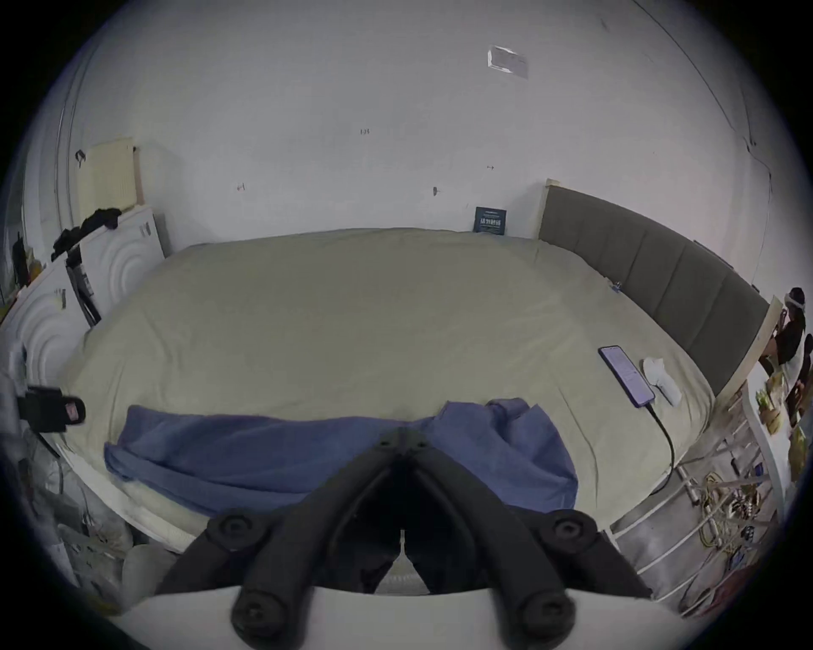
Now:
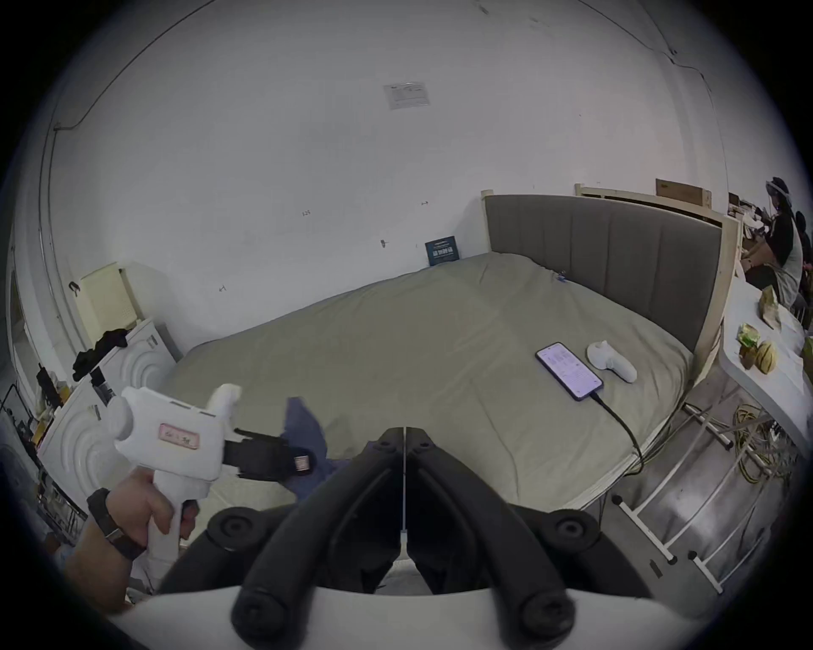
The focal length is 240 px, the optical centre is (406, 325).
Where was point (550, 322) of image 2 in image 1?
[609, 324]
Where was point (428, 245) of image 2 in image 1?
[479, 210]
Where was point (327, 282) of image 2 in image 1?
[362, 212]
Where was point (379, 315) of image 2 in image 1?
[425, 258]
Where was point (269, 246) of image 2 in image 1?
[310, 155]
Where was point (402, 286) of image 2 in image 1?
[448, 240]
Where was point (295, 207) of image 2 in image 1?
[355, 123]
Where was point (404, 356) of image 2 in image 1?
[463, 309]
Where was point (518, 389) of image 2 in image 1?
[589, 380]
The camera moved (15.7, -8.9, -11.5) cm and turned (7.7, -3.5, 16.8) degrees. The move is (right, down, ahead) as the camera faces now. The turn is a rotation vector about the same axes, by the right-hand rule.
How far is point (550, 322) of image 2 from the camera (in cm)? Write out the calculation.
Same point in image 1: (609, 324)
Lens distortion: too large to triangulate
Depth ≈ 57.0 cm
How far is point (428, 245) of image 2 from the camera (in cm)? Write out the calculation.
Same point in image 1: (479, 210)
Lens distortion: too large to triangulate
Depth ≈ 127.9 cm
